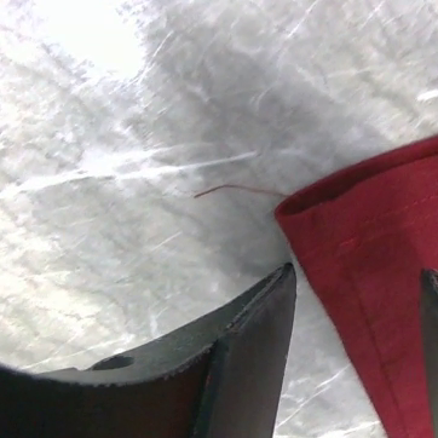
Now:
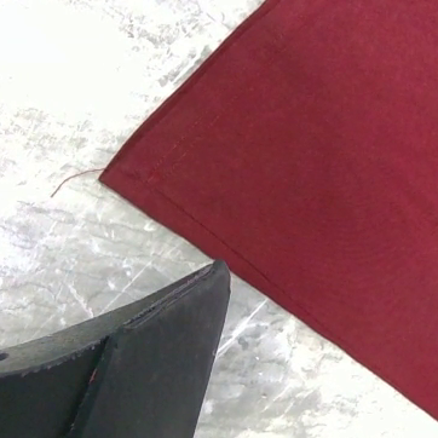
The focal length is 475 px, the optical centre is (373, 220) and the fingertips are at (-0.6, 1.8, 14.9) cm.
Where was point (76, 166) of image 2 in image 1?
[255, 170]
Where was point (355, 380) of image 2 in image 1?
out of view
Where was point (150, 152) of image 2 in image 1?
[363, 202]
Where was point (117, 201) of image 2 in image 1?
[279, 240]
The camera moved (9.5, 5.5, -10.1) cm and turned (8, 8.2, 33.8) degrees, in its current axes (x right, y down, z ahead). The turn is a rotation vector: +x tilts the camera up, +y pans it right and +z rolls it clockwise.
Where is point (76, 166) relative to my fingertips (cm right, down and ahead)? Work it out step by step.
Match in image 1: (255, 170)
Lens distortion: small
Corrected for the turn = (255, 170) rotated by (-8, -8.2, -33.8) degrees = (194, 330)
Shift in y = 330 − 166 = 164 px
Pixels from centre = 330 − 220 = 110 px
Depth = (focal length × move down − pixels from centre × move ahead) / shift = (475 × 5.5 − 110 × (-10.1)) / 164 = (2612.5 − (-1111)) / 164 = 3723.5 / 164 = 22.7 cm
Right of the camera = (x − centre x) × depth / focal length = (76 − 373) × 22.7 / 475 = -14.2 cm
Down from the camera = (y − centre y) × depth / focal length = (166 − 220) × 22.7 / 475 = -2.6 cm
From the fingertips = (right, down, depth) − fingertips = (-14.2, -2.6, 22.7) − (-0.6, 1.8, 14.9) = (-13.6, -4.4, 7.8) cm
Would closing now pinch that exact spot? no
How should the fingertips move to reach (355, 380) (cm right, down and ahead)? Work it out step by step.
Match in image 1: out of view, so can't triangulate
Depth ≈ 33.2 cm
Right of the camera = (x − centre x) × depth / focal length = (355 − 373) × 33.2 / 475 = -1.3 cm
Down from the camera = (y − centre y) × depth / focal length = (380 − 220) × 33.2 / 475 = 11.2 cm
From the fingertips = (right, down, depth) − fingertips = (-1.3, 11.2, 33.2) − (-0.6, 1.8, 14.9) = (-0.7, 9.4, 18.3) cm
Would closing now pinch that exact spot? no
